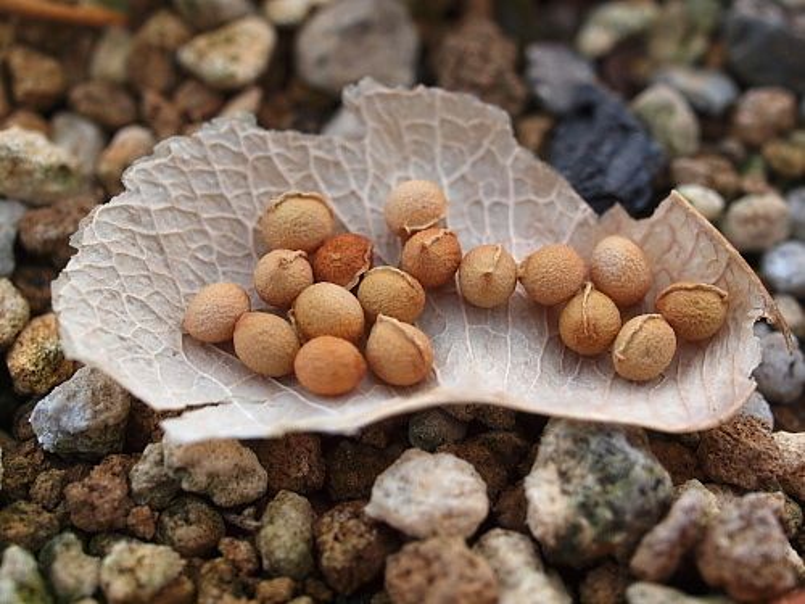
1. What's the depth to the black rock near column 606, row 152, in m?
about 0.068 meters
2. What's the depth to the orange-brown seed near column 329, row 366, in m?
about 0.057 meters
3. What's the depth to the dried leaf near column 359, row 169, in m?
about 0.065 meters
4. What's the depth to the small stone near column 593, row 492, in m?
about 0.055 meters
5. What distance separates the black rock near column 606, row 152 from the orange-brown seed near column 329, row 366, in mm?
about 18 millimeters
